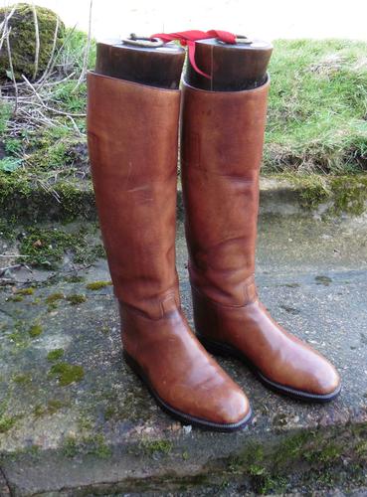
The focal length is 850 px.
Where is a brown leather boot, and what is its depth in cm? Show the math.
Location: (150, 251)
Opposite edges: (111, 79), (192, 421)
Size in pixels = sqrt((192 - 111)^2 + (421 - 79)^2) = 351 px
True size ≈ 43.3 cm
Distance from the camera = focal length * true size / size in pixels = 850 * 43.3 / 351 = 104.9 cm
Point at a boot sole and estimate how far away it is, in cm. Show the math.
Location: (263, 378)
Opposite edges: (197, 337), (327, 402)
Size in pixels = sqrt((327 - 197)^2 + (402 - 337)^2) = 145 px
True size ≈ 19.8 cm
Distance from the camera = focal length * true size / size in pixels = 850 * 19.8 / 145 = 116.1 cm
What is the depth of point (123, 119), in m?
0.987
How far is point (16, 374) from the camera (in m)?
1.134
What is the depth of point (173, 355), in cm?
107.5
